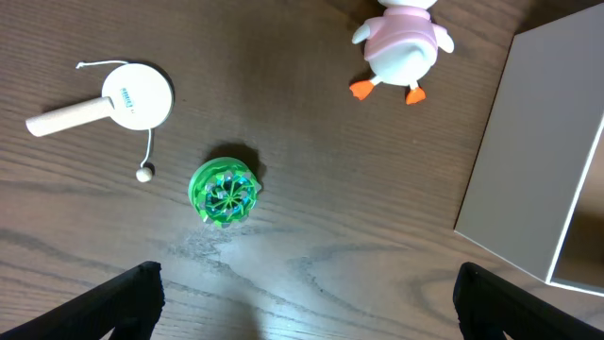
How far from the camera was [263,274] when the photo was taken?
0.909 feet

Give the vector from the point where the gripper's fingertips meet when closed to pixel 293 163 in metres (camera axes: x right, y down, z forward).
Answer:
(-0.009, -0.040, 0.171)

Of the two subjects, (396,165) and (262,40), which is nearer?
(262,40)

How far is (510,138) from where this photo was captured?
0.260 m

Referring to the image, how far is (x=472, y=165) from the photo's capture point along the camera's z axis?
0.287 meters

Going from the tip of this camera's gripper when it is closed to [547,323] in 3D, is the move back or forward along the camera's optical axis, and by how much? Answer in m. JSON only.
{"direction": "back", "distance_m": 0.034}

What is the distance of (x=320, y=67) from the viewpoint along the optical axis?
0.843ft

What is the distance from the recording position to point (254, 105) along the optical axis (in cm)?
25.5

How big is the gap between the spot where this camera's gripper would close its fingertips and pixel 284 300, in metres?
0.208

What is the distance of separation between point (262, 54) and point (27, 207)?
0.744 ft

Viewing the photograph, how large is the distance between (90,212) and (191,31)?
17.0cm

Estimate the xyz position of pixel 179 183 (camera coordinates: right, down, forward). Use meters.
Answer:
(-0.105, 0.011, 0.257)

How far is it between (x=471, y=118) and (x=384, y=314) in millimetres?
204

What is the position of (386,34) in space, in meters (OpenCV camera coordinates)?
(0.060, -0.100, 0.224)

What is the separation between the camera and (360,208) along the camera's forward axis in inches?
11.00

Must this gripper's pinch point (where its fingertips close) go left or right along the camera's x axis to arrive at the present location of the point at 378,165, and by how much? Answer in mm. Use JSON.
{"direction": "right", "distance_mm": 67}

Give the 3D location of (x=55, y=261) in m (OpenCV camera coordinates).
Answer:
(-0.209, 0.076, 0.253)

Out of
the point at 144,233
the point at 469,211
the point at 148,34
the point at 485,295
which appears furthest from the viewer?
the point at 469,211

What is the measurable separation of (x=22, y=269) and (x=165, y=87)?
19.4 cm

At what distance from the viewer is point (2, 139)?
0.235 m

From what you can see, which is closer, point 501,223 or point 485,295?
point 485,295

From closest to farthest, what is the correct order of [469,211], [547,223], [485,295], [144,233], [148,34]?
[485,295]
[547,223]
[148,34]
[144,233]
[469,211]

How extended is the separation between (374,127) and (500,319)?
20.9 cm

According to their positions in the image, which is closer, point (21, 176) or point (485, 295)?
point (485, 295)

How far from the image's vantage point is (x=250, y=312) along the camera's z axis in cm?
28.1

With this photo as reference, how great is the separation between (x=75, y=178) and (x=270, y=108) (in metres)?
0.168

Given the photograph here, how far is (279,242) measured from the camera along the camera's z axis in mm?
275
